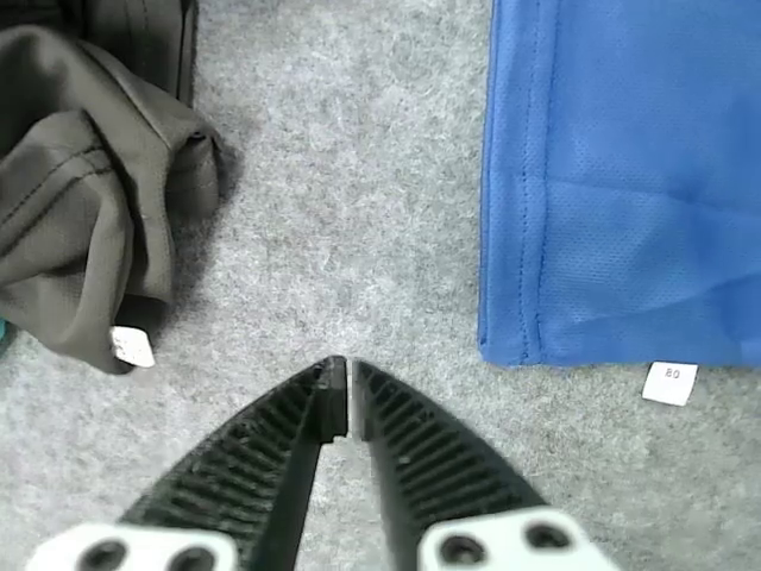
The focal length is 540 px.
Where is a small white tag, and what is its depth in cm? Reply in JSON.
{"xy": [671, 383], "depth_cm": 18.7}
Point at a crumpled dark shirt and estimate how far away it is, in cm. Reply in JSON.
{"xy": [85, 202], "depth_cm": 16.7}
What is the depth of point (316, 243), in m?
0.189
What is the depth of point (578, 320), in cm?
17.8
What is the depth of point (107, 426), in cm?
20.9
